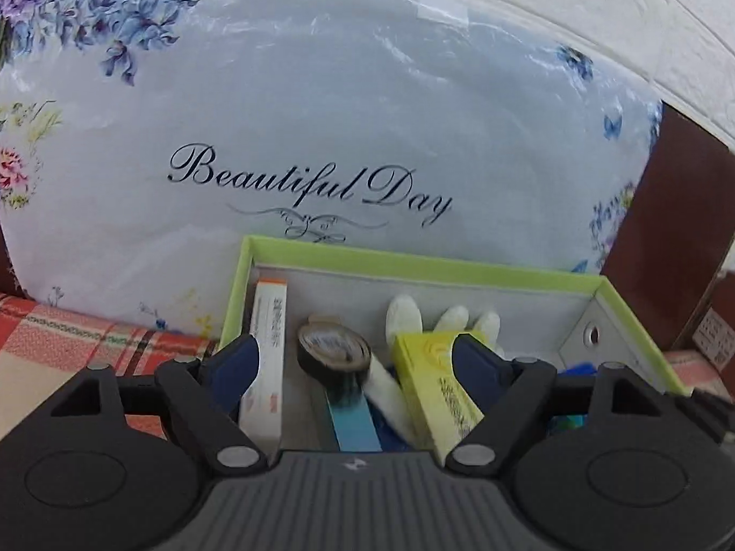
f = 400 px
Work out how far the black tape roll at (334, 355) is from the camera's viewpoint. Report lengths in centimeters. Roughly 21 cm.
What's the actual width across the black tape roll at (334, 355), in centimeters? Roughly 5 cm.
